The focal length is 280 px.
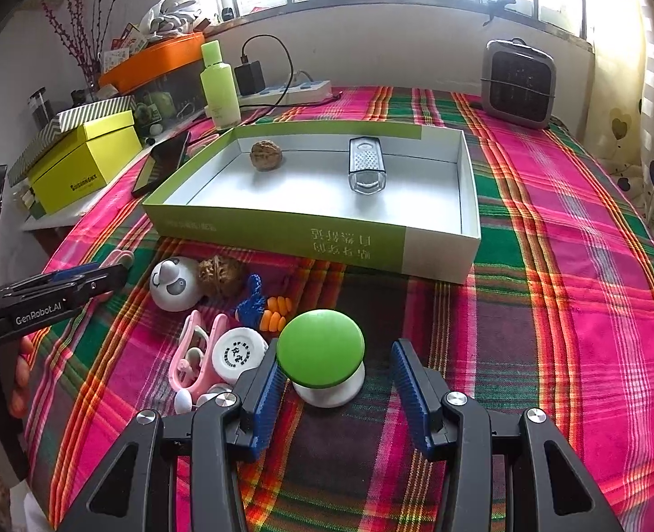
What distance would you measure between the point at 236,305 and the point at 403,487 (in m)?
0.13

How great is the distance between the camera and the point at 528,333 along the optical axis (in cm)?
11.6

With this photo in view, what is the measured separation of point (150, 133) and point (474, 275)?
705 mm

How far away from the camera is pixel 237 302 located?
154 mm

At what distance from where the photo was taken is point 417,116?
322mm

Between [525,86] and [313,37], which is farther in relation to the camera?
[313,37]

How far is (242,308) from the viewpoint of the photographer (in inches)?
5.17

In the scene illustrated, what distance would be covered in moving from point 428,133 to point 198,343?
23.6cm

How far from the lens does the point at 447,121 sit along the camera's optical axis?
314 mm

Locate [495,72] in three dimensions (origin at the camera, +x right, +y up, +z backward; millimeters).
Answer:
(236, 281, -271)

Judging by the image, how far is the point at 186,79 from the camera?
0.49 meters

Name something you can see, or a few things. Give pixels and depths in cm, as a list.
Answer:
- white cap [241,353]: 11.4 cm
- green-capped white knob [321,357]: 9.7 cm
- small grater [366,167]: 19.1 cm
- pink clip [195,362]: 12.0 cm
- walnut [266,154]: 23.7 cm
- open green box [317,244]: 15.6 cm

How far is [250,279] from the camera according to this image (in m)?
0.12

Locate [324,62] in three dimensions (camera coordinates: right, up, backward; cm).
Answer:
(-1.0, 46.5, -51.3)

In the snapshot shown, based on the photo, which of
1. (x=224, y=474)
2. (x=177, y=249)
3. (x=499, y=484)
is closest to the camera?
(x=224, y=474)

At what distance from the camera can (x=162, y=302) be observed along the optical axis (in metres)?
0.14

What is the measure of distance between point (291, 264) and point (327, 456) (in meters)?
0.11

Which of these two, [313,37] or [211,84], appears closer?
[211,84]
